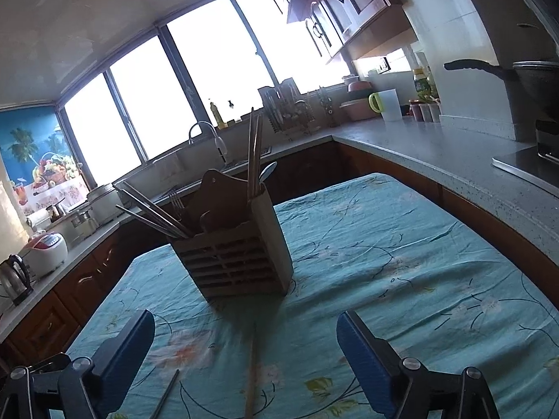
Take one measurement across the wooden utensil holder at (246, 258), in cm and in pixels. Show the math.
Physical size ≈ 15.4 cm
Edges: (195, 284), (284, 237)
Size in the image = √((284 − 195)² + (284 − 237)²) = 101 px
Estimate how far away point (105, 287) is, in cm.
127.4
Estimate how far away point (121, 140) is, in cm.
201.0
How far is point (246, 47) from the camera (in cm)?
157.5
